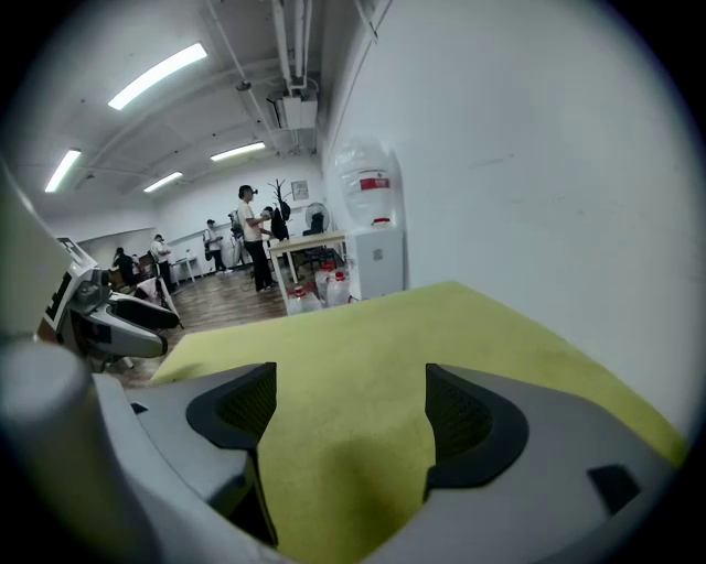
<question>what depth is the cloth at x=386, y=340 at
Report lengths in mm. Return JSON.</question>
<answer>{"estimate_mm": 205}</answer>
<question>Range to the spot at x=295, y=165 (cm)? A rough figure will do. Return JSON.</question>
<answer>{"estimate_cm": 387}</answer>
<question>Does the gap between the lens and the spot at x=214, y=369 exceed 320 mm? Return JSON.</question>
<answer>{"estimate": false}</answer>
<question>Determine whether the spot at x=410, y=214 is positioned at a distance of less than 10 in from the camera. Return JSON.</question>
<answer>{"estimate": false}</answer>
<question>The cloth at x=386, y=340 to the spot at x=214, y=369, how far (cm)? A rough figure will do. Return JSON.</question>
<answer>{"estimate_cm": 23}</answer>
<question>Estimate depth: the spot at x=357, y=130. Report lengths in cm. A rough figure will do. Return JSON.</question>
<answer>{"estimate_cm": 114}</answer>
